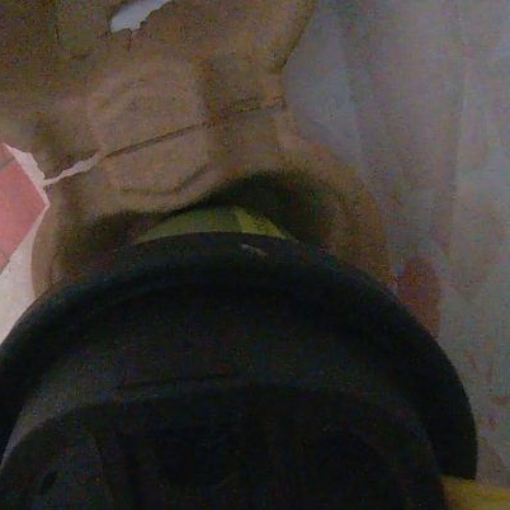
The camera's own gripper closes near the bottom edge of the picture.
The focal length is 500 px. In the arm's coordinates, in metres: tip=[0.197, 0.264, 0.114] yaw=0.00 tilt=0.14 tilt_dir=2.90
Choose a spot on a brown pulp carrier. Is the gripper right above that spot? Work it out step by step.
Brown pulp carrier: pixel (160, 102)
Where the gripper would land: (194, 494)
Offset right in the image ≈ -0.016 m
Offset up in the image ≈ 0.066 m
Image right, in the arm's axes = (cos(yaw), sin(yaw)) = (cos(0.00), sin(0.00)) = (1.000, 0.000)
Image up, in the arm's axes = (-sin(yaw), cos(yaw)) = (0.000, 1.000)
Move = offset right × image right + offset up × image up = -0.016 × (1.000, 0.000) + 0.066 × (0.000, 1.000) = (-0.016, 0.066) m
Goal = tip + move = (0.197, 0.264) + (-0.016, 0.066) = (0.181, 0.330) m
Length of the move = √((-0.016)² + 0.066²) = 0.068 m
Lined up (within 0.02 m)? 0.068 ≥ 0.02, so no
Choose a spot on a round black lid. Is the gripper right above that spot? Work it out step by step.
Round black lid: pixel (217, 431)
Where the gripper would land: (194, 494)
Offset right in the image ≈ 0.006 m
Offset up in the image ≈ 0.025 m
Image right, in the arm's axes = (cos(yaw), sin(yaw)) = (cos(0.00), sin(0.00)) = (1.000, 0.000)
Image up, in the arm's axes = (-sin(yaw), cos(yaw)) = (0.000, 1.000)
Move = offset right × image right + offset up × image up = 0.006 × (1.000, 0.000) + 0.025 × (0.000, 1.000) = (0.006, 0.025) m
Goal = tip + move = (0.197, 0.264) + (0.006, 0.025) = (0.203, 0.289) m
Length of the move = √(0.006² + 0.025²) = 0.026 m
Lined up (within 0.02 m)? 0.026 ≥ 0.02, so no
